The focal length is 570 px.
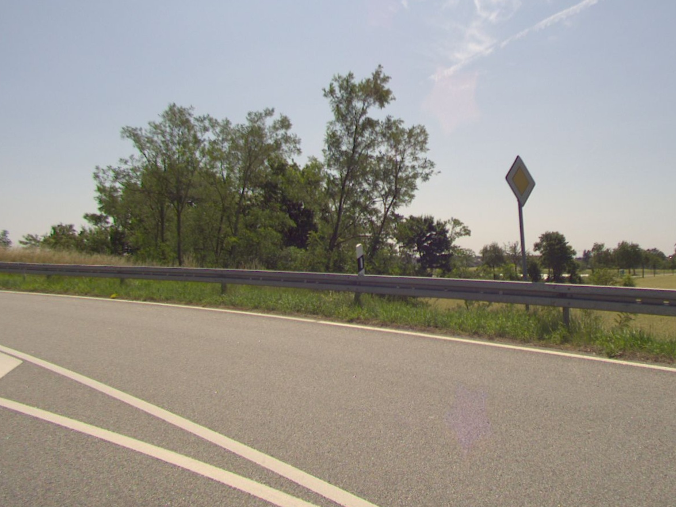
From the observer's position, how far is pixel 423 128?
681 inches

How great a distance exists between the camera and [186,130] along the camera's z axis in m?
24.6

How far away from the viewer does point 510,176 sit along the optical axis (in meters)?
8.50

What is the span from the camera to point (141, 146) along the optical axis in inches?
966

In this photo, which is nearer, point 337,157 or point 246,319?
point 246,319

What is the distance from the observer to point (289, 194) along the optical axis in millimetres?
19871

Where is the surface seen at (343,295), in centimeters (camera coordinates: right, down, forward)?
(12, 76, 1086)

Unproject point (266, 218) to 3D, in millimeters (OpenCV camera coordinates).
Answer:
(-2450, -1181, 20402)

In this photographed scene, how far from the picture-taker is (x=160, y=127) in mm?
27252

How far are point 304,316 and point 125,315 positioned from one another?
3764 mm

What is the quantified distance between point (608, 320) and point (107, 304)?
10938 mm

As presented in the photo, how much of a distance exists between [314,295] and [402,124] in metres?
9.85

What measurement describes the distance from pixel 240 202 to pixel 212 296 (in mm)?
11325

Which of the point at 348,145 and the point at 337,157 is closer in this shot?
the point at 337,157

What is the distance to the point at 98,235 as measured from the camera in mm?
46562

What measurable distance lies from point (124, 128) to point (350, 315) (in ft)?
57.8

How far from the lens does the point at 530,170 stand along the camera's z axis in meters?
8.83

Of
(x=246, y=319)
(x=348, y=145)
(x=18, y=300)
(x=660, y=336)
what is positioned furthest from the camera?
(x=348, y=145)

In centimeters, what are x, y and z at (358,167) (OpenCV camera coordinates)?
(64, -257, 1750)

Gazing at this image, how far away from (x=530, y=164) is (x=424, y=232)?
11.9m

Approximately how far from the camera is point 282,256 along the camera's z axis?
64.1 feet

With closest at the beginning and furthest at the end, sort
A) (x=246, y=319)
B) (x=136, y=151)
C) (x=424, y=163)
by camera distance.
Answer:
(x=246, y=319), (x=424, y=163), (x=136, y=151)

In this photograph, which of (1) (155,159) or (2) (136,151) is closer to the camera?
(2) (136,151)
